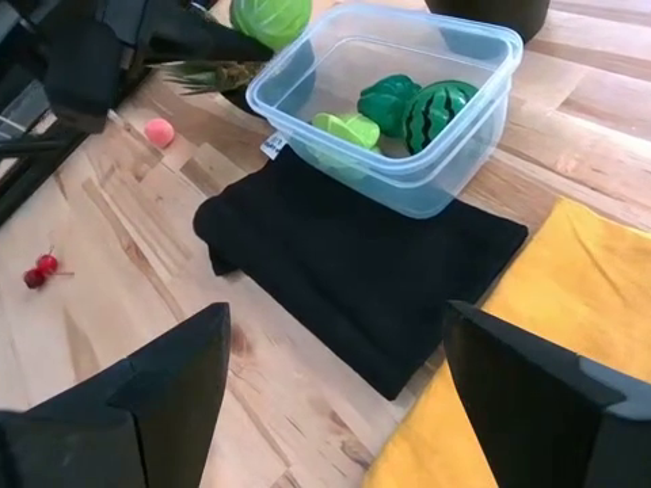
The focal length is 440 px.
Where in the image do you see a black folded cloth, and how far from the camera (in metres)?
(360, 265), 0.323 metres

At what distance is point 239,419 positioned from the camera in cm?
31.9

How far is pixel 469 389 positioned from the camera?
0.09 m

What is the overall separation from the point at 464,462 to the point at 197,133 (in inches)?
16.82

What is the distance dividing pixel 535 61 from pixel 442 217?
0.16 metres

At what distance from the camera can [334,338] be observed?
303 mm

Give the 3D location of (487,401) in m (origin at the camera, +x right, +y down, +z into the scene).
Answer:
(0.031, 0.031, 0.087)

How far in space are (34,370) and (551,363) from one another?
0.50m

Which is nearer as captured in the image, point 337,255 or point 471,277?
point 471,277

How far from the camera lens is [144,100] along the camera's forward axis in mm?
593

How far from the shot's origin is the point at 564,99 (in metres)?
0.33

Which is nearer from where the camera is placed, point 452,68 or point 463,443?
point 463,443

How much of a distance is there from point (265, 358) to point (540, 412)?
0.28 meters

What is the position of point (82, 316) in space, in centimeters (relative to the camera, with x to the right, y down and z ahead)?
(-25.3, 7.5, 44.0)

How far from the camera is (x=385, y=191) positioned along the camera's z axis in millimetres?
305

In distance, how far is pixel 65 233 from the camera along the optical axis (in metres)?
0.53

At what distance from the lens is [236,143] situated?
46.7 centimetres

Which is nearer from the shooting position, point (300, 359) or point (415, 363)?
point (415, 363)
